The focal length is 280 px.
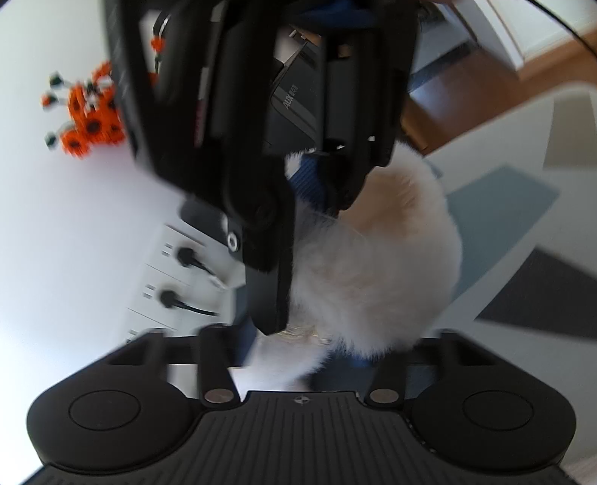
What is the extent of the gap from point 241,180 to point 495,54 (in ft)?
7.20

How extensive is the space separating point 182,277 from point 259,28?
0.49 meters

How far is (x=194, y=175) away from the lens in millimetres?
62

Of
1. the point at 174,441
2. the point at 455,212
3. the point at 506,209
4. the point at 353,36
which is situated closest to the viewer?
the point at 174,441

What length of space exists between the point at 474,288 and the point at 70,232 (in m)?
0.56

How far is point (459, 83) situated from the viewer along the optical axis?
144.4 centimetres

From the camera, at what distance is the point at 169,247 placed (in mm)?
485

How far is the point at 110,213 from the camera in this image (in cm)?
43.2

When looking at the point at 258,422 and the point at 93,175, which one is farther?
the point at 93,175

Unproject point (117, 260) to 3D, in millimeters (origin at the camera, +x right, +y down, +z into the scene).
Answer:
(-318, 31, 418)

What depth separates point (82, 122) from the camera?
0.32m

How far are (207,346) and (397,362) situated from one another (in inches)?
2.35

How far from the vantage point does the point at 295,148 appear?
0.31 metres

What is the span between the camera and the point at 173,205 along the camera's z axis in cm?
51.9

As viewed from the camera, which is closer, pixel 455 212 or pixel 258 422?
pixel 258 422

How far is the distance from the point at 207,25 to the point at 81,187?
0.53 metres

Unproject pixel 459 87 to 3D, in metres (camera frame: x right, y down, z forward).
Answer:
(1.067, -1.037, 1.430)

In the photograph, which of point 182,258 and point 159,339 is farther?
point 182,258

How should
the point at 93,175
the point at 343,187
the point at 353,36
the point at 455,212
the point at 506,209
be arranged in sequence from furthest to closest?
the point at 93,175 → the point at 455,212 → the point at 506,209 → the point at 343,187 → the point at 353,36

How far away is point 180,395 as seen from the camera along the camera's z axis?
5.6 centimetres

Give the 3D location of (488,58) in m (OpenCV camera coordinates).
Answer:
(1.297, -1.265, 1.275)

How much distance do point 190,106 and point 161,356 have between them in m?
0.07

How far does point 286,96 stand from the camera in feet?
0.97
